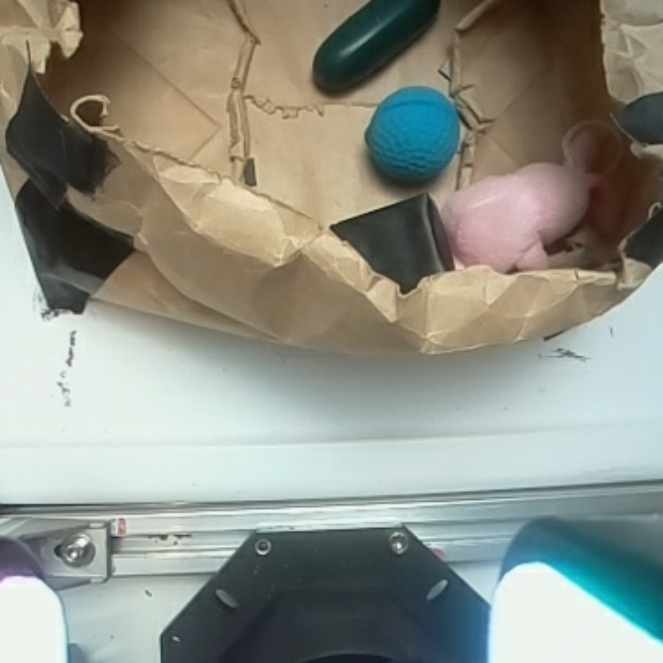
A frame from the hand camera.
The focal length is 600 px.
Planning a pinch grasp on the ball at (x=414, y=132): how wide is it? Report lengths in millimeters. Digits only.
41
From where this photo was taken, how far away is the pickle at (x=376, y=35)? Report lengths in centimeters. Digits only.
27.0
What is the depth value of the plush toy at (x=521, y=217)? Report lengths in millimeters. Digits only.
250
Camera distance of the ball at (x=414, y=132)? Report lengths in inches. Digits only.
10.0
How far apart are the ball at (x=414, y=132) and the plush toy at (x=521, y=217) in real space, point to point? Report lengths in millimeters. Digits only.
58
